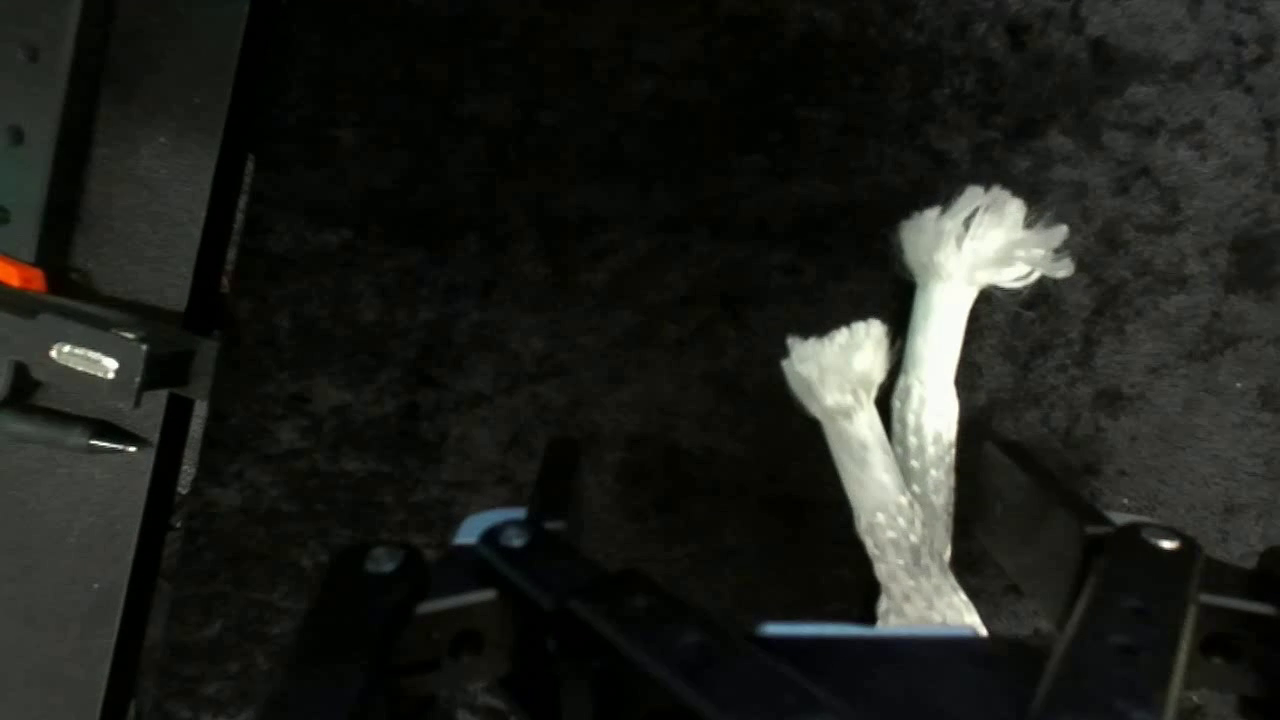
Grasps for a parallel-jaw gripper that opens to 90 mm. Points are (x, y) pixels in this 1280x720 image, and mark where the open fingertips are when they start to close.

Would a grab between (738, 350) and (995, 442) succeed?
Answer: Yes

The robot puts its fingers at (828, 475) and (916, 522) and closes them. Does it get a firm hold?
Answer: No

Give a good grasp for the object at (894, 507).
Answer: [[731, 339], [1010, 429]]

